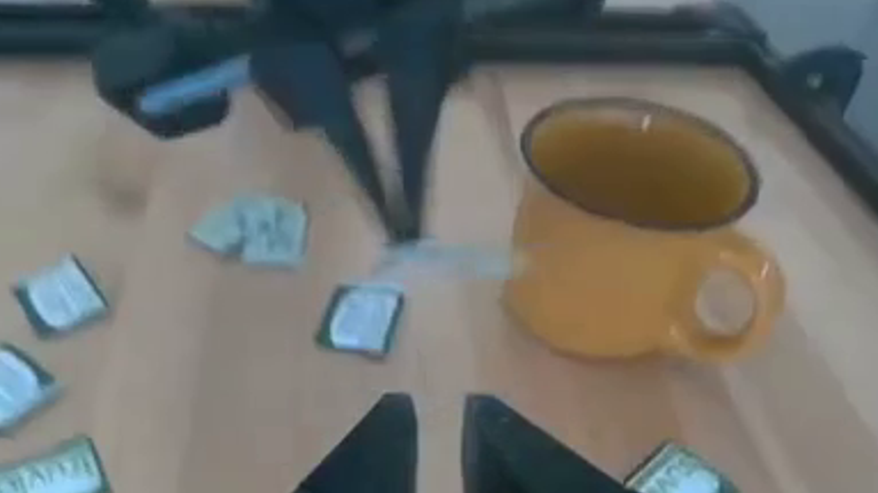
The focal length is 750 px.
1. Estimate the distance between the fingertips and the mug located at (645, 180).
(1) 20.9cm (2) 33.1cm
2
